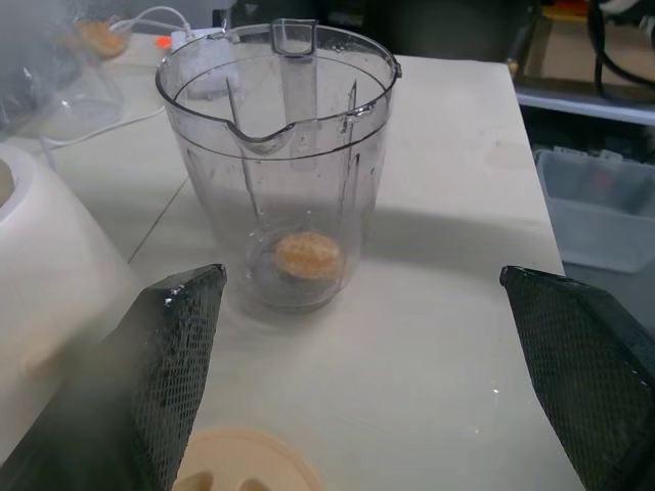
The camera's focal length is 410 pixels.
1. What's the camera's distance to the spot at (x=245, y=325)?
31.6 centimetres
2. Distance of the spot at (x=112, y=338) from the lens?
6.2 centimetres
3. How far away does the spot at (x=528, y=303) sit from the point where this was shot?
8.8 centimetres
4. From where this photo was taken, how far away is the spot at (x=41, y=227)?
19.6 centimetres
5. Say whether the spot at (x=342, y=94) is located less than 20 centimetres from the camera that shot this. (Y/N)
N
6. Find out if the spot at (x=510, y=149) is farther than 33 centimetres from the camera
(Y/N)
Y
